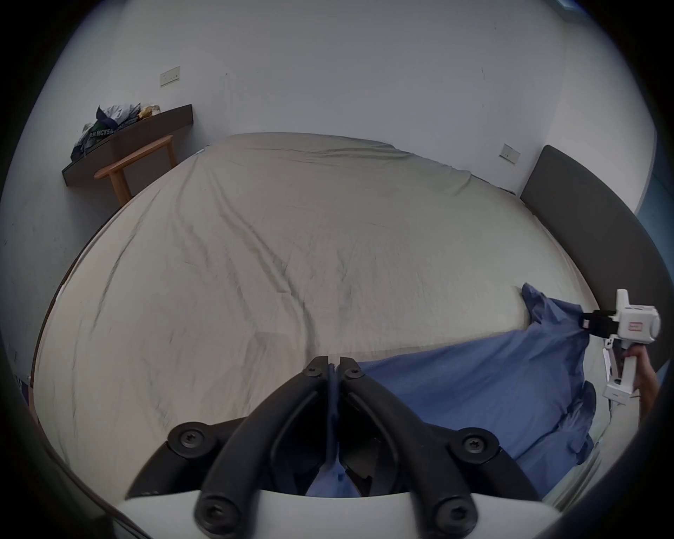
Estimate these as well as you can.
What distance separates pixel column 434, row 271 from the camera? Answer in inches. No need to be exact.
Estimated at 14 in.
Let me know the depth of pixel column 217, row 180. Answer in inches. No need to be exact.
The camera is 19 in from pixel column 217, row 180.
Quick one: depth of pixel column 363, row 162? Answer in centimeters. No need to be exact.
68 cm, roughly.
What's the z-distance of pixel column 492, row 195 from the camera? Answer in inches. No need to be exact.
Estimated at 32 in.
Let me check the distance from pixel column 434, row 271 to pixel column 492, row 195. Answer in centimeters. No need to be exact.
Approximately 88 cm.
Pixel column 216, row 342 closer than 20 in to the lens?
Yes.
